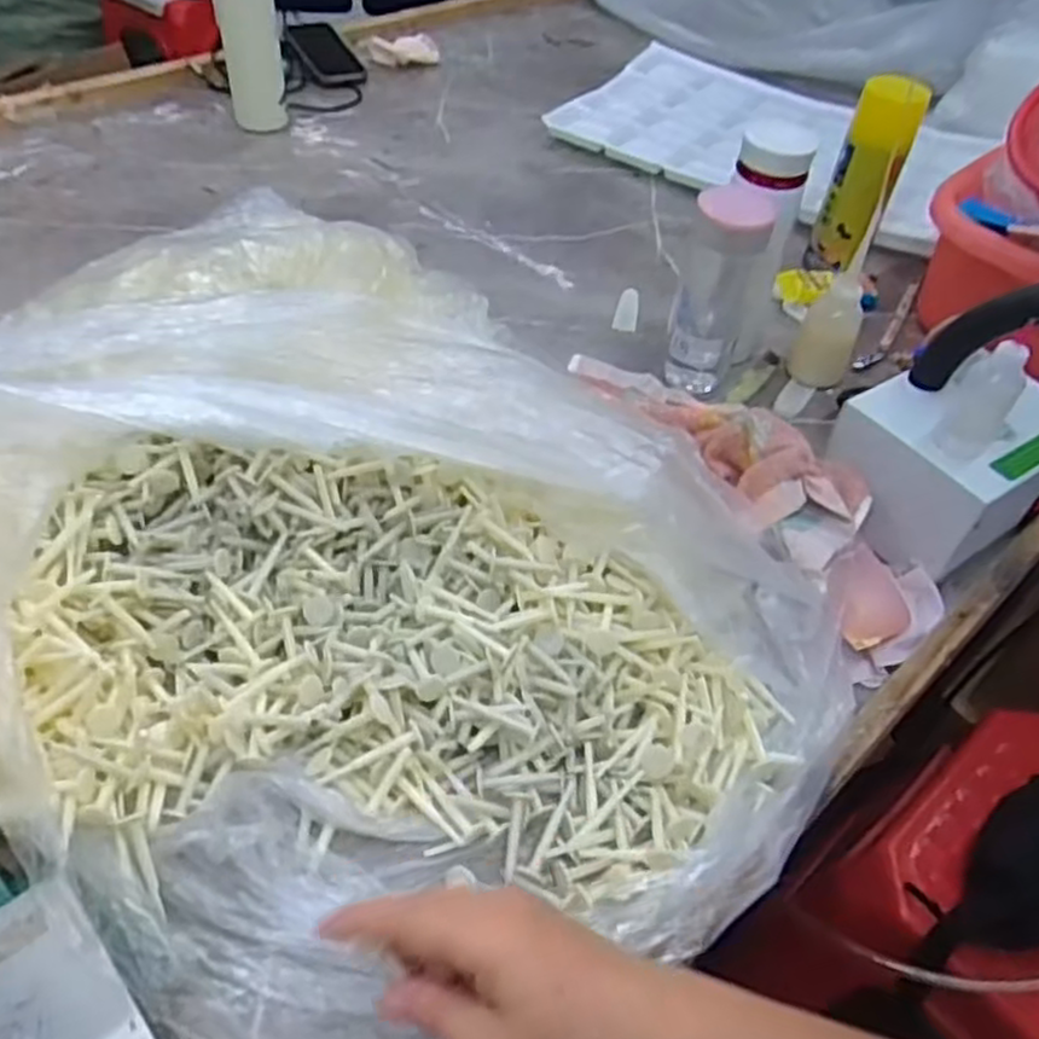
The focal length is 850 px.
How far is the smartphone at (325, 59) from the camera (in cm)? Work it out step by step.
Edge pixels: (298, 24), (347, 86)
Actual size parallel to the image plane ≈ 11.5 cm
Size in the image = √((347 − 298)² + (86 − 24)²) = 79 px
Distance = focal length × actual size / size in the image = 850 × 11.5 / 79 = 123.7 cm
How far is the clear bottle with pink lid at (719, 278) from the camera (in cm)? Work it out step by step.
Edge pixels: (741, 186), (692, 396)
Actual size parallel to the image plane ≈ 19.0 cm
Size in the image = √((741 − 692)² + (396 − 186)²) = 216 px
Distance = focal length × actual size / size in the image = 850 × 19.0 / 216 = 74.8 cm
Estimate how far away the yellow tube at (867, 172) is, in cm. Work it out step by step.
Edge pixels: (904, 75), (826, 270)
Actual size parallel to the image plane ≈ 21.5 cm
Size in the image = √((904 − 826)² + (270 − 75)²) = 210 px
Distance = focal length × actual size / size in the image = 850 × 21.5 / 210 = 87.0 cm
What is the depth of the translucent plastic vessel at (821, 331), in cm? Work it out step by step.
Edge pixels: (850, 274), (809, 387)
Actual size parallel to the image plane ≈ 11.3 cm
Size in the image = √((850 − 809)² + (387 − 274)²) = 120 px
Distance = focal length × actual size / size in the image = 850 × 11.3 / 120 = 80.0 cm
